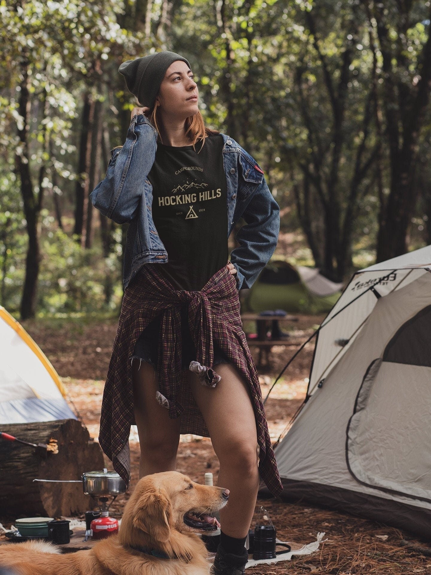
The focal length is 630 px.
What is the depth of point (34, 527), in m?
3.533
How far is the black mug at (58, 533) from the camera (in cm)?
354.3
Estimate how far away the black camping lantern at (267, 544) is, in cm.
341.6
